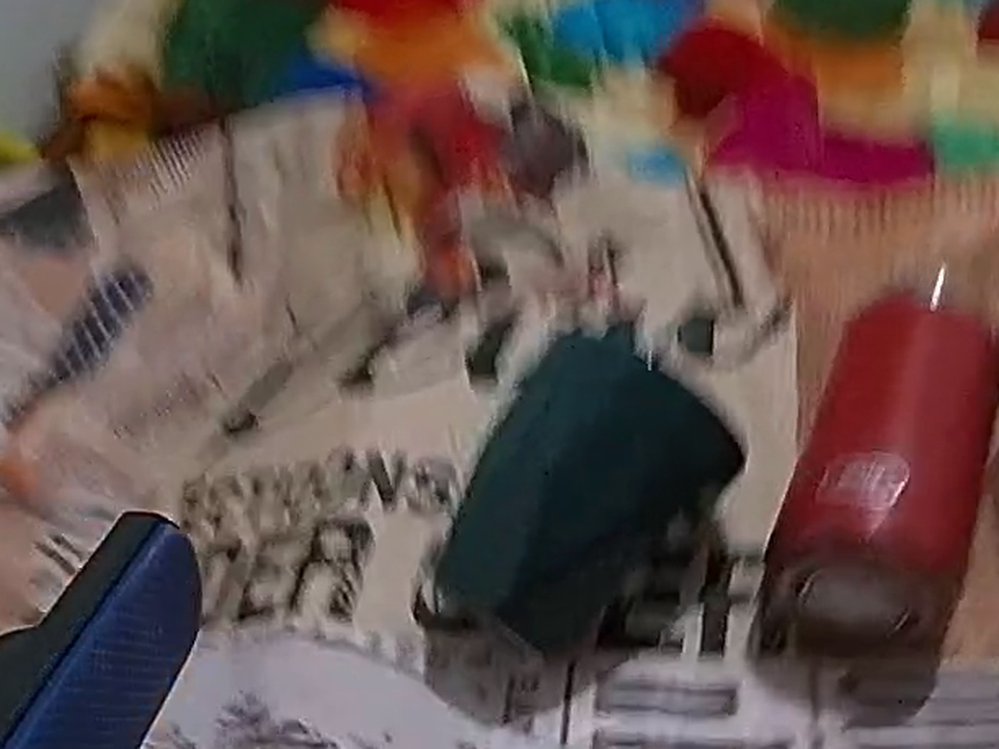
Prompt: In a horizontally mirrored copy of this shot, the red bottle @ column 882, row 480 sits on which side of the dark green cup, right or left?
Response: Left

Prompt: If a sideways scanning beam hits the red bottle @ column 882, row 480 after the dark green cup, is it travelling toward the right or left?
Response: Right

